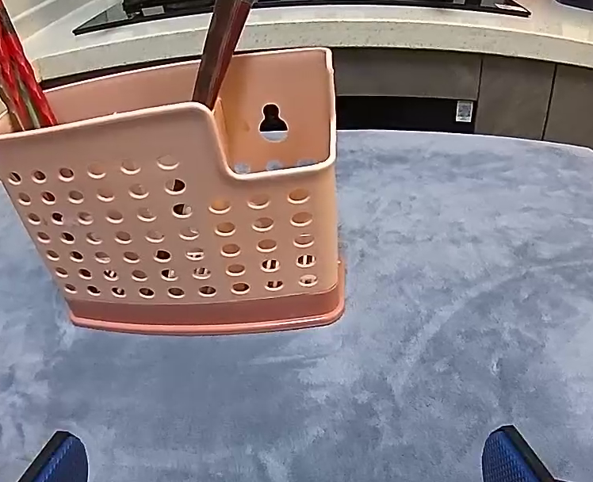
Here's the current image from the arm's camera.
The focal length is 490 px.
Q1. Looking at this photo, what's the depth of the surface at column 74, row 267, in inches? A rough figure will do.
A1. The camera is 11in from the surface at column 74, row 267.

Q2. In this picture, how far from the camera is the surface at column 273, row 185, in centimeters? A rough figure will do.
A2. That's 23cm.

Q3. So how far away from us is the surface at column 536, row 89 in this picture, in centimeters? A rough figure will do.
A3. It's about 66cm away.

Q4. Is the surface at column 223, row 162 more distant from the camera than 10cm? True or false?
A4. true

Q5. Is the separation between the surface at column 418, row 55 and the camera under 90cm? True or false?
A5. true

